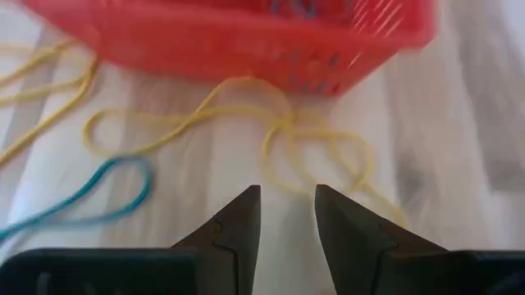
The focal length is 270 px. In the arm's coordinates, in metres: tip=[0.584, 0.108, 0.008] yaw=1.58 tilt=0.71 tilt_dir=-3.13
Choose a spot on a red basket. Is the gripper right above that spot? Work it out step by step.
Red basket: at (203, 39)
Going straight down, the gripper lands at: (287, 200)
Gap right in the picture ≈ -0.034 m
Gap up in the picture ≈ 0.052 m
Picture right, in the arm's axes = (cos(yaw), sin(yaw)) = (cos(1.58), sin(1.58)) = (-0.009, 1.000)
Picture up, in the arm's axes = (-sin(yaw), cos(yaw)) = (-1.000, -0.009)
Move = gap right × picture right + gap up × picture up = -0.034 × (-0.009, 1.000) + 0.052 × (-1.000, -0.009) = (-0.052, -0.034) m
New position = tip + move = (0.584, 0.108) + (-0.052, -0.034) = (0.532, 0.074) m
Distance to move = √((-0.052)² + (-0.034)²) = 0.062 m
Lined up (within 0.02 m)? 0.062 ≥ 0.02, so no
